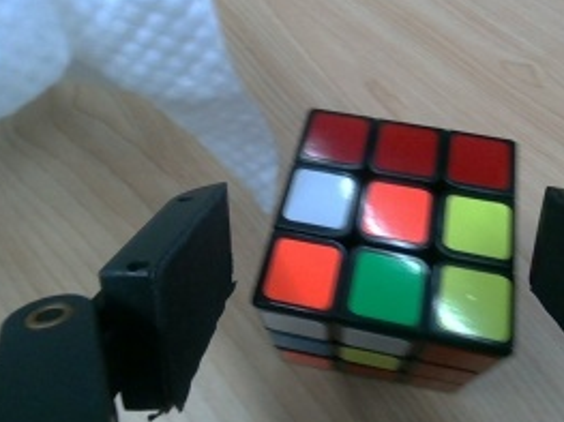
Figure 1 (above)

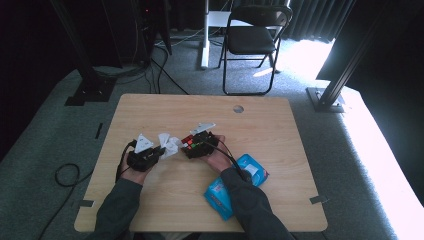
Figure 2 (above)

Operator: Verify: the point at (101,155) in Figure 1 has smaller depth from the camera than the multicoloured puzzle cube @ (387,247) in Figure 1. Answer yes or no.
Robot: No
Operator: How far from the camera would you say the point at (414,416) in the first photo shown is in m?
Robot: 0.136 metres or so.
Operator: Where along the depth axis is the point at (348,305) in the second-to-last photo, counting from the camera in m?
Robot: It's about 0.097 metres away.
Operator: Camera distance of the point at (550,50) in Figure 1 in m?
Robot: I'd estimate 0.199 metres.
